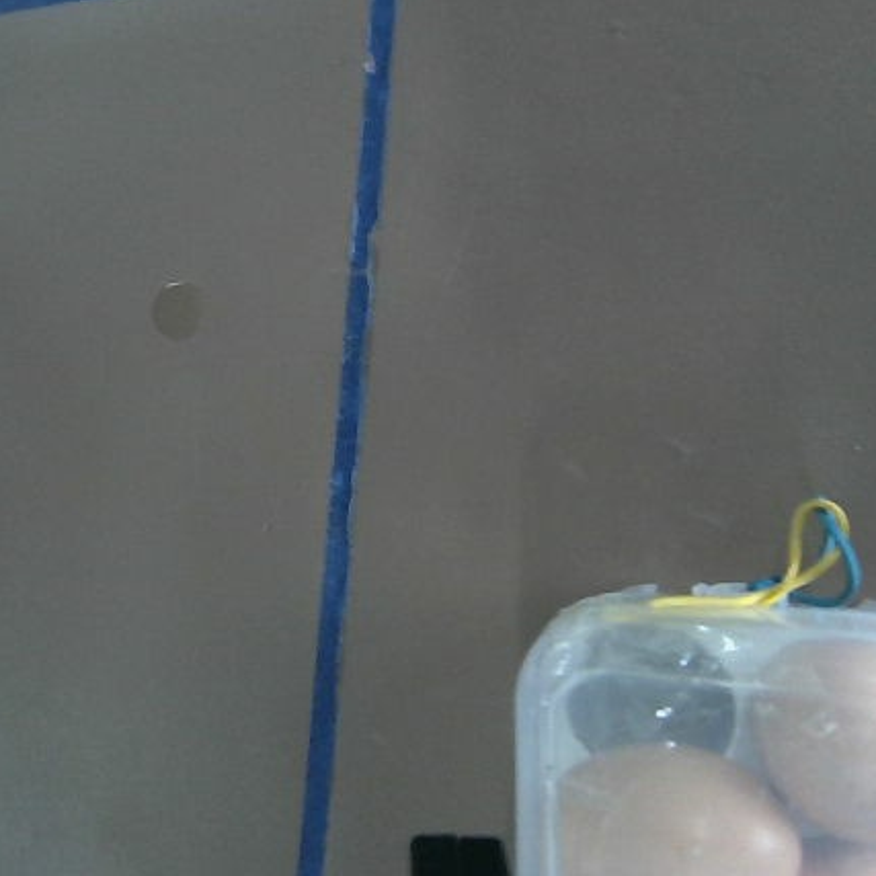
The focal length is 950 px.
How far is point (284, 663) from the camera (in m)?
0.329
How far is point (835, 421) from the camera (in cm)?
25.4
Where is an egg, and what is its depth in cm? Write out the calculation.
Pixel: (643, 809)
Opposite edges: (559, 810), (780, 810)
Size in the image = 780 - 559 = 221 px
True size ~ 4.8 cm
Distance = focal length * true size / size in the image = 950 * 4.8 / 221 = 20.6 cm
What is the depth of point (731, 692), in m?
0.224
